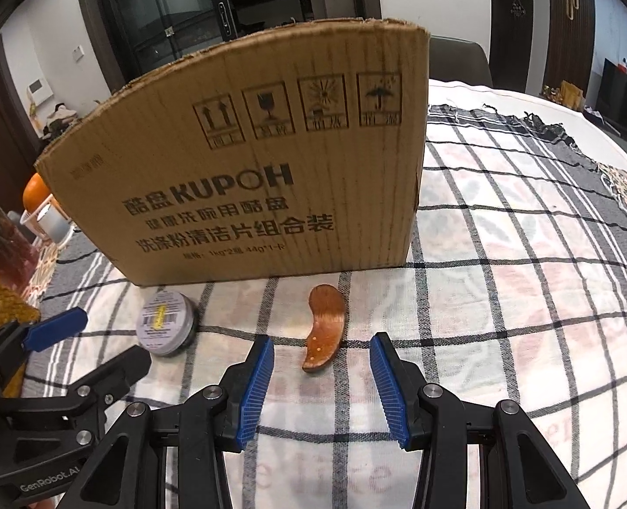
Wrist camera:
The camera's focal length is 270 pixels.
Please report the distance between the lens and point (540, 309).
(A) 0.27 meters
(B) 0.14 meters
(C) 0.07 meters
(B) 0.14 meters
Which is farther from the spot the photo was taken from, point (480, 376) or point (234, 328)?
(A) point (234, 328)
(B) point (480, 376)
(A) point (234, 328)
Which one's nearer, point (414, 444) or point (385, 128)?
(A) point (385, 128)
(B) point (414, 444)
(B) point (414, 444)
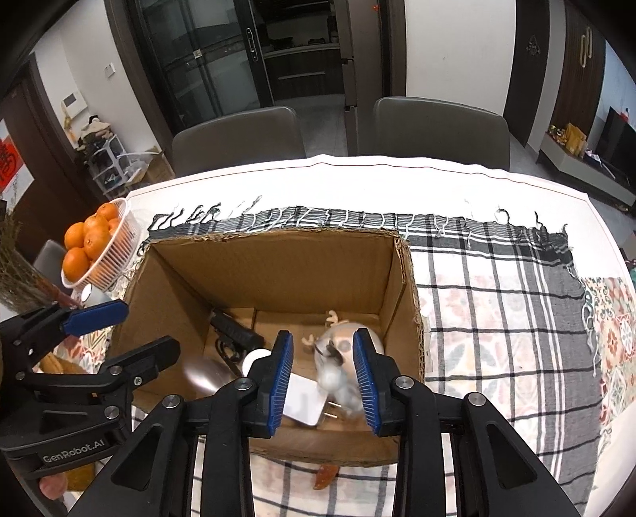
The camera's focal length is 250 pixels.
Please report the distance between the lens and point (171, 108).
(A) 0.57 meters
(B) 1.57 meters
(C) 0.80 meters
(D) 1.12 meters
(D) 1.12 meters
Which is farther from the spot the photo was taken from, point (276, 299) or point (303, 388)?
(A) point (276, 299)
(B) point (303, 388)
(A) point (276, 299)
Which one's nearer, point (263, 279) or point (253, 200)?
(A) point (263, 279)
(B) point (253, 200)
(A) point (263, 279)
